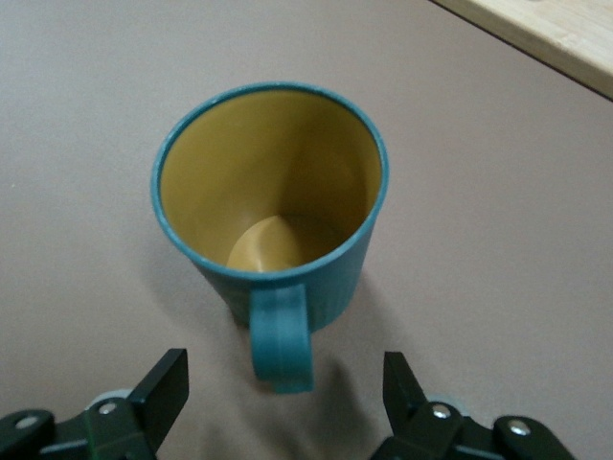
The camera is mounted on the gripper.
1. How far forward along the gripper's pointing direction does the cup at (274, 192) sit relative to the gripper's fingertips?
1.8 in
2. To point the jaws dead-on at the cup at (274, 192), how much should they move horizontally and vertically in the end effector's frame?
left: 0.3 in / up: 3.2 in
